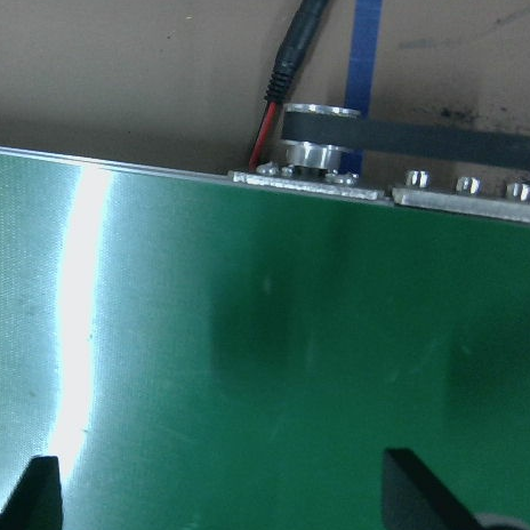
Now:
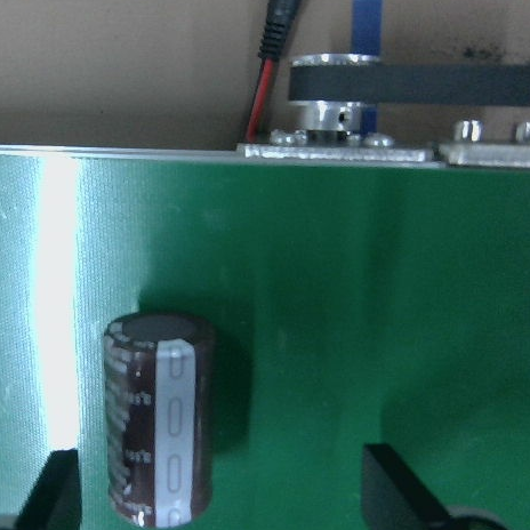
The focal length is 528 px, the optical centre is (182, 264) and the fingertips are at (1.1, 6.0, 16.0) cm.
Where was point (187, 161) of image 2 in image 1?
[186, 180]
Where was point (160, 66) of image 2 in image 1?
[182, 99]
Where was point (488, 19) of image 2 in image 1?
[464, 87]
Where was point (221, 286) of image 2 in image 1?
[208, 284]
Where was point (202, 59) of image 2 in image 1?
[218, 97]
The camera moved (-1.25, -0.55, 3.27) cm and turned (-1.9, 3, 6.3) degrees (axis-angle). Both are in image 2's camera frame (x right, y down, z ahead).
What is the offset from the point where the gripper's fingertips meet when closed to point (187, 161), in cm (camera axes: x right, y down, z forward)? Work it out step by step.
Match in image 1: (186, 180)
Lens distortion: small
Corrected for the turn = (186, 180) rotated by (1.9, -3, -6.3) degrees = (148, 163)
Shift in x = 148 - 187 = -39 px
Pixels from centre = 148 - 182 = -34 px
Depth = (focal length * move right - pixels from centre * move ahead) / shift = (528 * (-1.25) - (-34) * 3.27) / (-39) = (-660 - (-111.18)) / (-39) = -548.82 / (-39) = 14.1 cm
Right of the camera = (x - centre x) * depth / focal length = (187 - 182) * 14.1 / 528 = 0.1 cm
Down from the camera = (y - centre y) * depth / focal length = (161 - 264) * 14.1 / 528 = -2.8 cm
Offset = (right, down, depth) - fingertips = (0.1, -2.8, 14.1) - (1.1, 6.0, 16.0) = (-1.0, -8.8, -1.9) cm
Is that point where the fingertips would close? no
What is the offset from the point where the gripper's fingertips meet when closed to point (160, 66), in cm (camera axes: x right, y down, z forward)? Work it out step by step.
Match in image 1: (182, 99)
Lens distortion: small
Corrected for the turn = (182, 99) rotated by (1.9, -3, -6.3) degrees = (135, 82)
Shift in x = 135 - 160 = -25 px
Pixels from centre = 135 - 182 = -47 px
Depth = (focal length * move right - pixels from centre * move ahead) / shift = (528 * (-1.25) - (-47) * 3.27) / (-25) = (-660 - (-153.69)) / (-25) = -506.31 / (-25) = 20.3 cm
Right of the camera = (x - centre x) * depth / focal length = (160 - 182) * 20.3 / 528 = -0.8 cm
Down from the camera = (y - centre y) * depth / focal length = (66 - 264) * 20.3 / 528 = -7.6 cm
Offset = (right, down, depth) - fingertips = (-0.8, -7.6, 20.3) - (1.1, 6.0, 16.0) = (-1.9, -13.6, 4.3) cm
Is that point where the fingertips would close? no
